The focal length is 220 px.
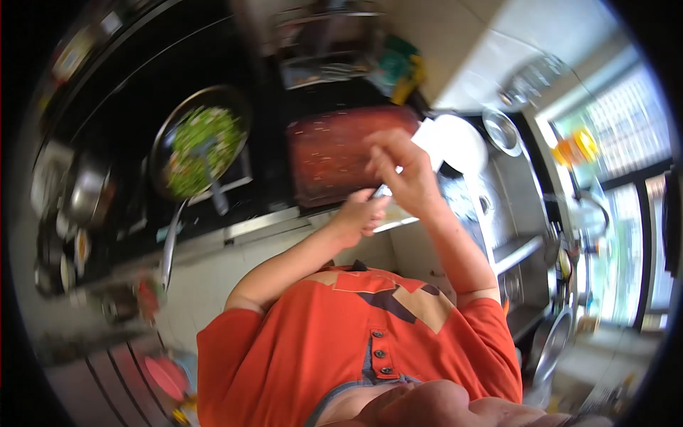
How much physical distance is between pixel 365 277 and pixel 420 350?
0.506 feet

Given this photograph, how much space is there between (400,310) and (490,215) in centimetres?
79.8

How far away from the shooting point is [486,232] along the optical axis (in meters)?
0.818

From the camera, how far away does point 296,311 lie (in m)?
0.264

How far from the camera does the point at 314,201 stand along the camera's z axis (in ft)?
1.816

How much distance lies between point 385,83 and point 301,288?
634mm

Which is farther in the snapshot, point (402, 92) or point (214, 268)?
point (214, 268)

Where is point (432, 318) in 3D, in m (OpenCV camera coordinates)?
(0.120, 0.132, 0.261)

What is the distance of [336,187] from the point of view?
21.71 inches

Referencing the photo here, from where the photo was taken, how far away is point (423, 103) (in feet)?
1.850

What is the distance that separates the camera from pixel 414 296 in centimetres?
30.1

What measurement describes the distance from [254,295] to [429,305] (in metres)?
0.276

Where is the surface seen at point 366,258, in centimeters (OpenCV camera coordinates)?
(12.9, 21.0, 125.9)

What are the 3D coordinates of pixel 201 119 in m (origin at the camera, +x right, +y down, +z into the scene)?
(-0.410, -0.293, 0.480)

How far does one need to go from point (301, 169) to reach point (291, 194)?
0.071 meters

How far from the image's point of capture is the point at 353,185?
55.4 centimetres

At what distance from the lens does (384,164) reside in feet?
0.832

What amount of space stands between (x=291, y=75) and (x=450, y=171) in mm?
600

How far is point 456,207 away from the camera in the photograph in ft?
1.935
